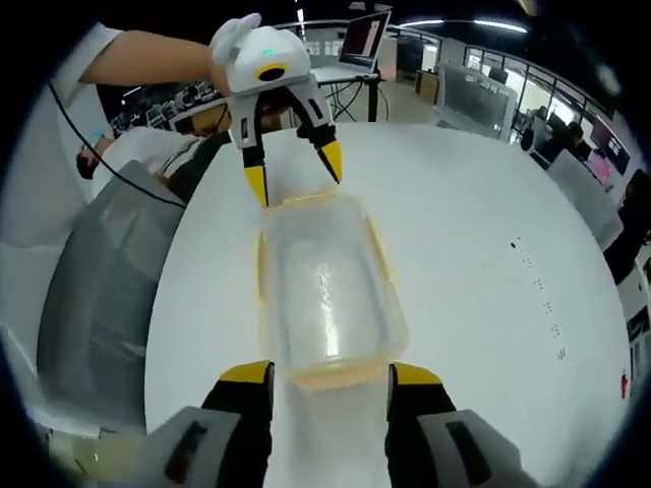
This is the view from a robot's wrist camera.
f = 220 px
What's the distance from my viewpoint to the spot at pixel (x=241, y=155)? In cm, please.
Estimated at 46.3 cm.
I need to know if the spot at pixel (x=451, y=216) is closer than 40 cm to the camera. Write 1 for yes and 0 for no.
1
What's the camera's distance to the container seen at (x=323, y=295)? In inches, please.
It's about 9.4 in away.
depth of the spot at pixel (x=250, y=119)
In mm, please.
Depth: 176 mm.
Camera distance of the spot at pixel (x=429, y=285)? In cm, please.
Somewhere near 23.5 cm.
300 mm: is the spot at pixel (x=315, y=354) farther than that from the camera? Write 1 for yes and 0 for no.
0
